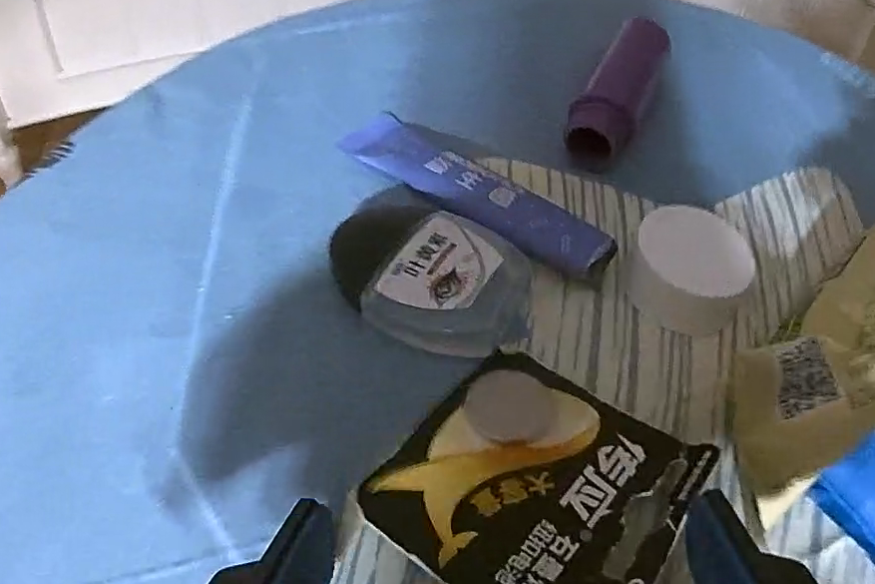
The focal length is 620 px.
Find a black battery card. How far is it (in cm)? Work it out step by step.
Position in the image: (539, 516)
Opposite edges: (406, 440), (661, 568)
Size in the image = √((661 - 406)² + (568 - 440)²) = 285 px
Real size ≈ 6.3 cm
Depth = focal length × real size / size in the image = 620 × 6.3 / 285 = 13.7 cm
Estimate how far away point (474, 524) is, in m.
0.126
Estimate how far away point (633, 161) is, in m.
0.207
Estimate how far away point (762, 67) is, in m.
0.262
